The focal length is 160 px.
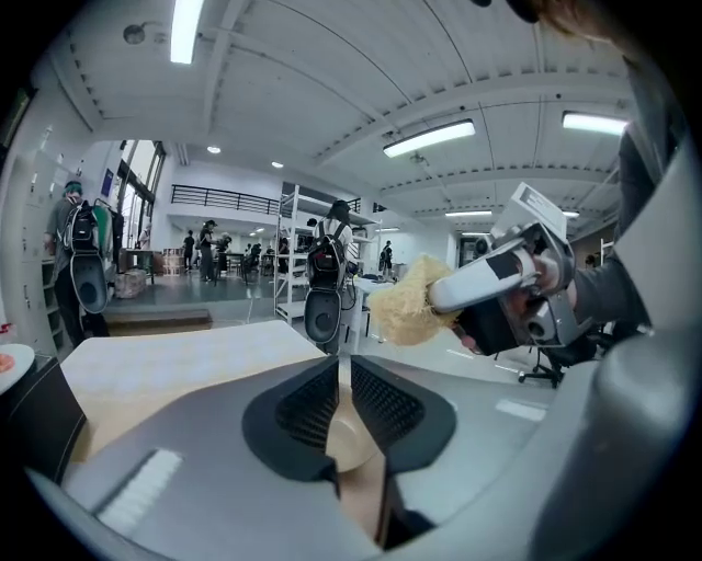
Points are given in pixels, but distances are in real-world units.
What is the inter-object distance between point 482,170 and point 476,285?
3.724 m

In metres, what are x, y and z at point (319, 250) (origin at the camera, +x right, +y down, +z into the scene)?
(-0.204, -0.202, 1.249)

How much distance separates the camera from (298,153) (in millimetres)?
2442

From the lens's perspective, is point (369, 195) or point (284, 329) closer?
point (284, 329)

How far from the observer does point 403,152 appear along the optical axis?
1.807 m

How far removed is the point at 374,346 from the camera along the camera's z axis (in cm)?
187.1

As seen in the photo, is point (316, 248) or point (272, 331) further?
point (316, 248)

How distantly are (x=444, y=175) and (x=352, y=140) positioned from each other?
200.2cm

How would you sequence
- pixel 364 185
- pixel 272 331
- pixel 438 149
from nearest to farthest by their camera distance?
pixel 272 331
pixel 438 149
pixel 364 185

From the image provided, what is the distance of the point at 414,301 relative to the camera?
0.105 m

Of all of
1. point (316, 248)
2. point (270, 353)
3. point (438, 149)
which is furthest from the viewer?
point (438, 149)

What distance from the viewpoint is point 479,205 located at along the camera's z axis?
135.44 inches

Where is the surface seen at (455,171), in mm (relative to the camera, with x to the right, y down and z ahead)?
(2057, -1983, 2464)

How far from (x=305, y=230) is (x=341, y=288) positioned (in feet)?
4.362

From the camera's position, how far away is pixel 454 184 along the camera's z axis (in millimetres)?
2634

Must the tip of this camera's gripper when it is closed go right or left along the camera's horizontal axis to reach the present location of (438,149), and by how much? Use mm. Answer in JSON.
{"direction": "right", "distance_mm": 1423}

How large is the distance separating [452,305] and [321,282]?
126.7cm

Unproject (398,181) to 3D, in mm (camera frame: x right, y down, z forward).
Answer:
(1157, -2110, 3267)

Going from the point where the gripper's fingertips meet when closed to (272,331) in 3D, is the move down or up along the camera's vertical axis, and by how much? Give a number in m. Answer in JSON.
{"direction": "down", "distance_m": 0.102}

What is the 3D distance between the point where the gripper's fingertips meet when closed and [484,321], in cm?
11.3

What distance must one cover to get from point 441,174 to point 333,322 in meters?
3.398

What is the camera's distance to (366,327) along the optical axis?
216.5 centimetres

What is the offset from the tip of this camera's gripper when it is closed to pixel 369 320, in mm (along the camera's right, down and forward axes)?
(296, 536, 2044)

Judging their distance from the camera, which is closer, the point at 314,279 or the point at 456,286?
the point at 456,286

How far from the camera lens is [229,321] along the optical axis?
2.088m

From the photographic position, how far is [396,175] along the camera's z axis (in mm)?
3052

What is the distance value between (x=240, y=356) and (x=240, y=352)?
0.057ft
